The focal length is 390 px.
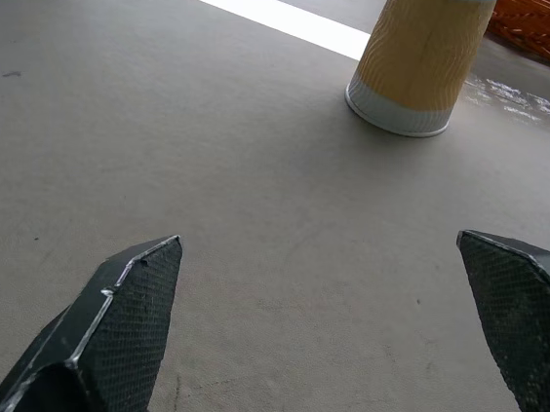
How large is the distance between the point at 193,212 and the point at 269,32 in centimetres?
19.0

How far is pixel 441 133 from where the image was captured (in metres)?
0.241

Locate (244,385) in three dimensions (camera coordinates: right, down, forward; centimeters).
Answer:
(-1.0, 5.7, 12.1)

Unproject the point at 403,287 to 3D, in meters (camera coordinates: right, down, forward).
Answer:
(0.051, 0.033, 0.152)

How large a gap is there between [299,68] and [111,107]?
12.7 centimetres

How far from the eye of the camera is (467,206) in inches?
7.56

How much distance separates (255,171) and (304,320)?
0.261 feet

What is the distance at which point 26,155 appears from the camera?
176 millimetres

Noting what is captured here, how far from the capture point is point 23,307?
0.130 m

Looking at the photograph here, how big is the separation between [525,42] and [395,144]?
0.759ft

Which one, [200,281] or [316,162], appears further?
[316,162]

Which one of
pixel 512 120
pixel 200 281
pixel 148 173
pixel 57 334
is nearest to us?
pixel 57 334

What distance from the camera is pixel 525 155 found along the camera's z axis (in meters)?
0.239

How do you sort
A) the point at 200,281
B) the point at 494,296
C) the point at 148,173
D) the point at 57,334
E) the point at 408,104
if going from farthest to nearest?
the point at 408,104
the point at 148,173
the point at 200,281
the point at 494,296
the point at 57,334

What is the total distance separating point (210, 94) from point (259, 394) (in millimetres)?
169

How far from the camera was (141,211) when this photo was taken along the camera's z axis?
0.533 feet

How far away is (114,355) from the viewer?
0.066 meters

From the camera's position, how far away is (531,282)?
7.1 centimetres

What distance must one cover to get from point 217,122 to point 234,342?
0.124 meters

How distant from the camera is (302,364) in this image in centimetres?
12.7

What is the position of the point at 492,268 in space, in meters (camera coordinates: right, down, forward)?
(0.049, 0.014, 0.085)

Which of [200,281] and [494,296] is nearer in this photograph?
[494,296]

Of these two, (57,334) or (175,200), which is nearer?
(57,334)
